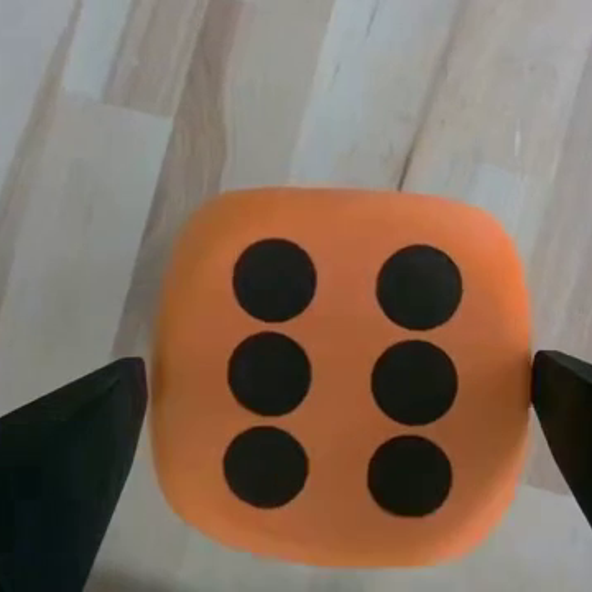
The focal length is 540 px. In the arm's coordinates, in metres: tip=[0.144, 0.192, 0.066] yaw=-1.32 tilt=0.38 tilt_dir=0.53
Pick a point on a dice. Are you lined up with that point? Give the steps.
Dice: pixel (336, 382)
Going straight down, the gripper lands at: (352, 383)
Error right in the picture: about -0.003 m
Error up in the picture: about 0.001 m
Picture right, in the arm's axes = (cos(yaw), sin(yaw)) = (cos(-1.32), sin(-1.32)) = (0.248, -0.969)
Picture up, in the arm's axes = (-sin(yaw), cos(yaw)) = (0.969, 0.248)
Move = error right * picture right + error up * picture up = -0.003 * (0.248, -0.969) + 0.001 * (0.969, 0.248) = (0.000, 0.003) m
New position = tip + move = (0.144, 0.192) + (0.000, 0.003) = (0.144, 0.195) m
Distance to move = sqrt(0.000^2 + 0.003^2) = 0.003 m
Lined up (within 0.02 m)? 0.003 < 0.02, so yes
